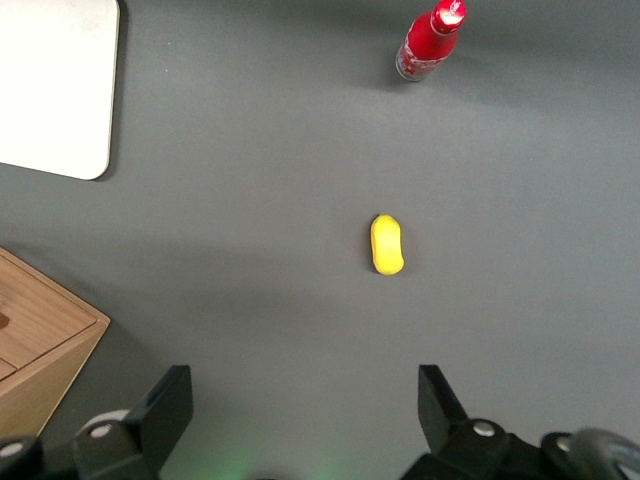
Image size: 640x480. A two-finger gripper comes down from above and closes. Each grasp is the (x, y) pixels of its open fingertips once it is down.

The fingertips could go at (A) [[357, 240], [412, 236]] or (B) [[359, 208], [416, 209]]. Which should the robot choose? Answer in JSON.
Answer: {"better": "A", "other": "misses"}

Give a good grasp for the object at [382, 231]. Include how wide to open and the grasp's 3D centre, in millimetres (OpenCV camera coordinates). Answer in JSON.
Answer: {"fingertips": [[364, 245], [404, 241]], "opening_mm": 58, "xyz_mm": [86, 4, 551]}

